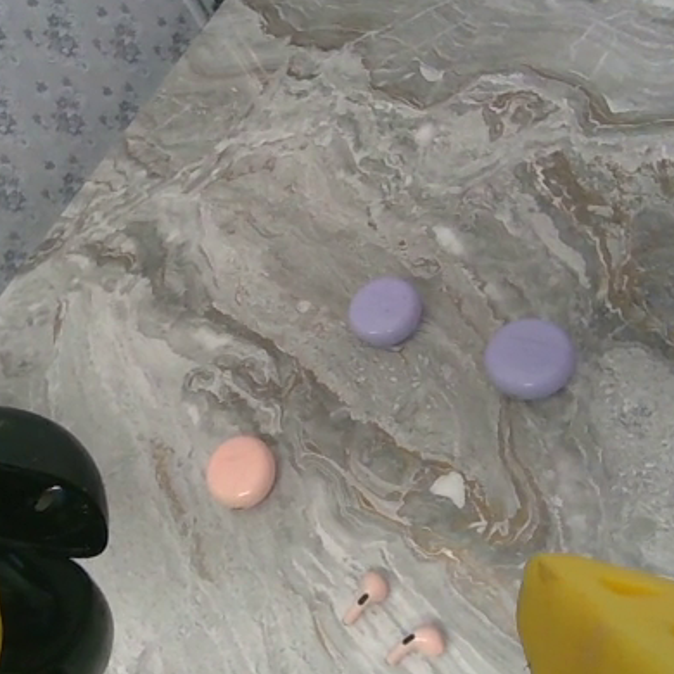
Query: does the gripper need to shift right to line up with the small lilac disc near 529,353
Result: Yep
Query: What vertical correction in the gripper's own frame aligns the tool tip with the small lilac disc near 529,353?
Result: 4.0 inches down
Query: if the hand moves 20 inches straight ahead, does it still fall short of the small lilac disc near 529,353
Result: Nope
